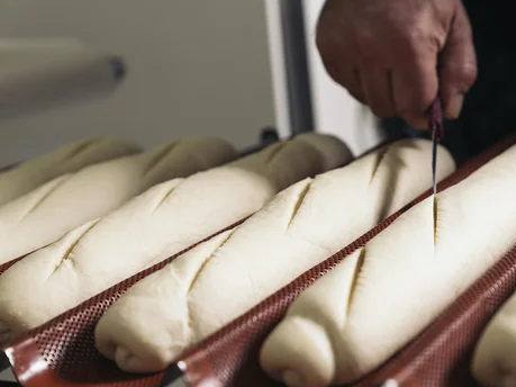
[request] What is the distance between the camera and the metal blade at [435, 135]?
[reply] About 75.7 centimeters from the camera.
[request] Is the raw baguette dough at [261, 254] nearer to the point the photo was taken from than the spot at pixel [435, 9]?
[reply] Yes
[request] How far apart, point to point, are the metal blade at [435, 135] and the raw baguette dough at [261, 254]?
[reply] approx 19.3 centimeters
[request] Is the spot at pixel [500, 50] more remote from the camera than the spot at pixel [327, 50]?
[reply] Yes
[request] What's the camera depth reading for the spot at pixel [369, 63]?
[reply] I'd estimate 73.9 centimeters.
